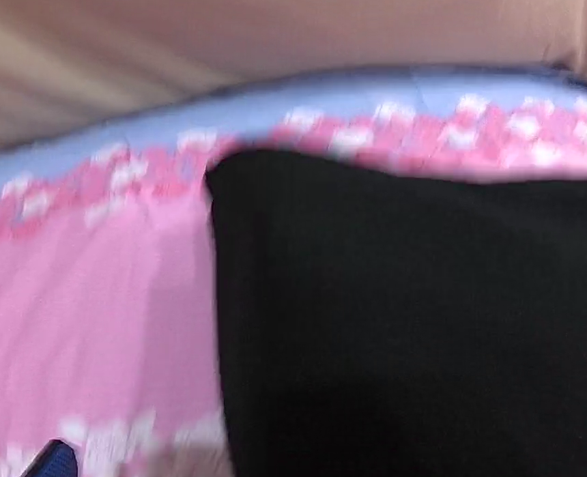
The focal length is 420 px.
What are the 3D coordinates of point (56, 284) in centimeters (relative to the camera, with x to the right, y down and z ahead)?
(-14.5, 2.4, 22.9)

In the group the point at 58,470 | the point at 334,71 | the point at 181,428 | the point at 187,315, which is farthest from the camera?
the point at 334,71

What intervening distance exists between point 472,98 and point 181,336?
404mm

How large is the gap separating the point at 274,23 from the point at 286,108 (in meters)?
0.090

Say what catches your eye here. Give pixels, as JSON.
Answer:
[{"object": "pants", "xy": [485, 366]}]

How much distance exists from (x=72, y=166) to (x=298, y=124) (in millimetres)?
221

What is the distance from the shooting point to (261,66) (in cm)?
42.3

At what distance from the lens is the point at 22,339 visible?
194mm

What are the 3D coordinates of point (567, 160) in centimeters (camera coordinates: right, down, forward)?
(25.5, -8.5, 32.8)

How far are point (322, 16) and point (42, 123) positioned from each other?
12.85 inches

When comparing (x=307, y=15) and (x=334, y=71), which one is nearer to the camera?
(x=307, y=15)

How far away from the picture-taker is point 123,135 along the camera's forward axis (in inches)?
16.12

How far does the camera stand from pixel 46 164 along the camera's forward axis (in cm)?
38.5

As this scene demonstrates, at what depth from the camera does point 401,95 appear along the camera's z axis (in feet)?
1.396

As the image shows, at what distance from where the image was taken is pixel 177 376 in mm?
173

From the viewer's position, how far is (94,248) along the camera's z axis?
0.842 ft

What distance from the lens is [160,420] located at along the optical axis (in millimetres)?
155

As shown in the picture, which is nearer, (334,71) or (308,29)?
(308,29)
